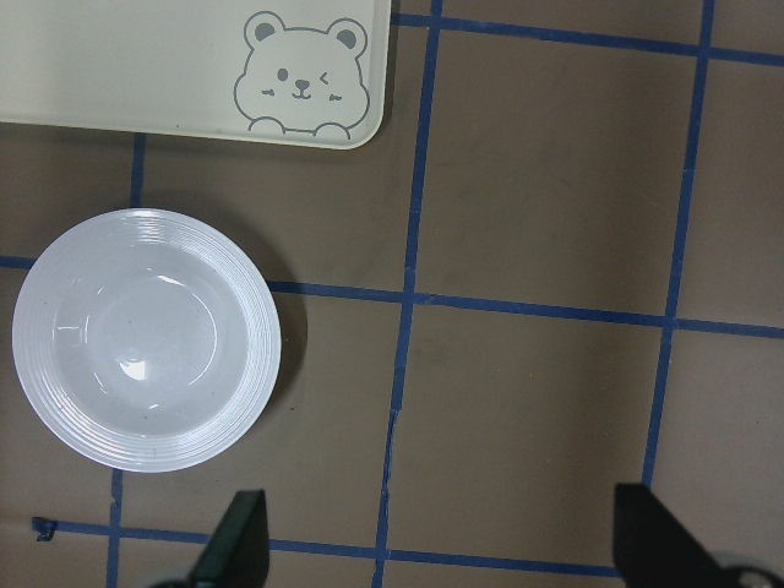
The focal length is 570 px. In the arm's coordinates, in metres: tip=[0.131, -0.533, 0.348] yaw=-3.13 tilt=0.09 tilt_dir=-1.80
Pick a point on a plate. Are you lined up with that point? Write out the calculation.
Plate: pixel (148, 330)
Going straight down, the gripper lands at: (401, 350)
Offset right in the picture ≈ -0.222 m
Offset up in the picture ≈ 0.025 m
Picture right, in the arm's axes = (cos(yaw), sin(yaw)) = (cos(-3.13), sin(-3.13)) = (-1.000, -0.012)
Picture up, in the arm's axes = (-sin(yaw), cos(yaw)) = (0.012, -1.000)
Move = offset right × picture right + offset up × picture up = -0.222 × (-1.000, -0.012) + 0.025 × (0.012, -1.000) = (0.222, -0.022) m
New position = tip + move = (0.131, -0.533) + (0.222, -0.022) = (0.353, -0.555) m
Distance to move = √(0.222² + (-0.022)²) = 0.223 m
Lined up (within 0.02 m)? 0.223 ≥ 0.02, so no
